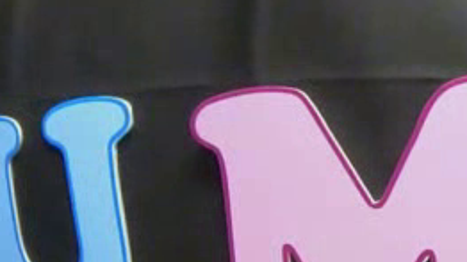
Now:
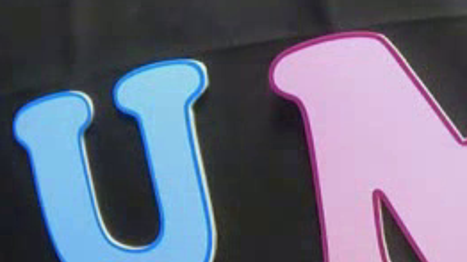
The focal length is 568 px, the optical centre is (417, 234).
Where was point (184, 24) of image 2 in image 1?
[115, 60]
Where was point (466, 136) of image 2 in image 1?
[376, 199]
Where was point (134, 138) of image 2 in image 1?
[59, 170]
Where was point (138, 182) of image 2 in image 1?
[60, 214]
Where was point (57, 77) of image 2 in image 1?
out of view
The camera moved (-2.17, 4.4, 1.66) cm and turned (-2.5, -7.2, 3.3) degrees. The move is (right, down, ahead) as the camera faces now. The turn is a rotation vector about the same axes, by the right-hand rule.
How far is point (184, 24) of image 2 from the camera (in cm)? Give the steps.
Same point in image 1: (115, 60)
Lens distortion: too large to triangulate
Depth by eye ≈ 62.0 cm
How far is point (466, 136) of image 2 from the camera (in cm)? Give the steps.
Same point in image 1: (376, 199)
Lens distortion: too large to triangulate
Depth by eye ≈ 57.0 cm
